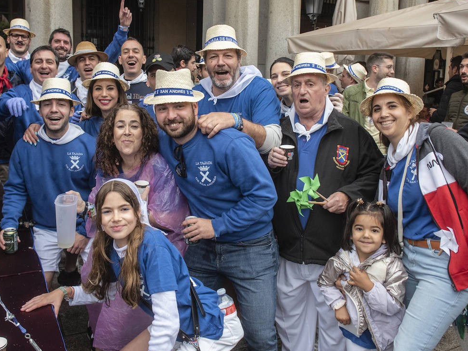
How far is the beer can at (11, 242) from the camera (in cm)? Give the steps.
Edge pixels: (9, 227), (11, 253)
Actual size ≈ 17.9 cm
Apparent size = sqrt((11 - 9)^2 + (253 - 227)^2) = 26 px
Focal length ≈ 450 px
Distance = focal length * actual size / apparent size = 450 * 17.9 / 26 = 309.8 cm
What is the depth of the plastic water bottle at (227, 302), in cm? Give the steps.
Edge pixels: (219, 288), (231, 314)
Actual size ≈ 17.2 cm
Apparent size = sqrt((231 - 219)^2 + (314 - 288)^2) = 29 px
Distance = focal length * actual size / apparent size = 450 * 17.2 / 29 = 266.9 cm
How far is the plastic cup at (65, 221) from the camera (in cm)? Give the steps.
Edge pixels: (66, 193), (63, 248)
Actual size ≈ 34.1 cm
Apparent size = sqrt((66 - 63)^2 + (248 - 193)^2) = 55 px
Distance = focal length * actual size / apparent size = 450 * 34.1 / 55 = 279.0 cm
